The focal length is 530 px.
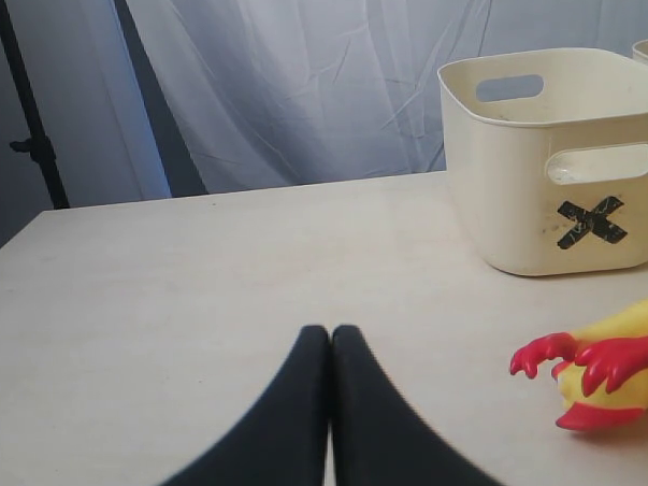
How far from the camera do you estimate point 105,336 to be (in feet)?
1.53

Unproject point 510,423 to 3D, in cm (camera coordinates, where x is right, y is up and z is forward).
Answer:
(11.7, -11.2, 33.9)

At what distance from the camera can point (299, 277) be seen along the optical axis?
509 mm

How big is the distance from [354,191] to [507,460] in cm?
39.9

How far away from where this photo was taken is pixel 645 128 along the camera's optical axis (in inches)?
14.87

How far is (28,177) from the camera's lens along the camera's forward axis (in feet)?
3.35

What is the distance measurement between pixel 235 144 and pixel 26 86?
1.081ft

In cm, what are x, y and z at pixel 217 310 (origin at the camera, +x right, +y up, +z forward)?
(-9.5, -6.0, 47.8)

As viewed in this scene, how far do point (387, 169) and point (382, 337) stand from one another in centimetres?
49.2

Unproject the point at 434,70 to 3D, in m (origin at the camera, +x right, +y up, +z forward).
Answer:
(0.160, 0.250, 0.758)

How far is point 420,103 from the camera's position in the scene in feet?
2.59

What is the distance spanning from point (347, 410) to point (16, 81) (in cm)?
83.2

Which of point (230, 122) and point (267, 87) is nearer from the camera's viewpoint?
point (267, 87)

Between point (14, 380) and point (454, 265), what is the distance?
15.10 inches

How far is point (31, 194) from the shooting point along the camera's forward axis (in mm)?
1039

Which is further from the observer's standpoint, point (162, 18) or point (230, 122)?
point (230, 122)

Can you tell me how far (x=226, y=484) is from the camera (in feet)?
0.20

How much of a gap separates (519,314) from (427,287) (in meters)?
0.08

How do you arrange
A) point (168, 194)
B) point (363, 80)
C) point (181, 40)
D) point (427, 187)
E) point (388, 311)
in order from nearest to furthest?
point (388, 311) → point (427, 187) → point (363, 80) → point (181, 40) → point (168, 194)

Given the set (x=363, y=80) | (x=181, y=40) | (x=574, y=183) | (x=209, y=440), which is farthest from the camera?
(x=181, y=40)

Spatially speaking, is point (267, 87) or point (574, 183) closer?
point (574, 183)

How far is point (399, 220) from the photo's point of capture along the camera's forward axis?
0.58 meters

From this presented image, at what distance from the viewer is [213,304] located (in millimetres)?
487
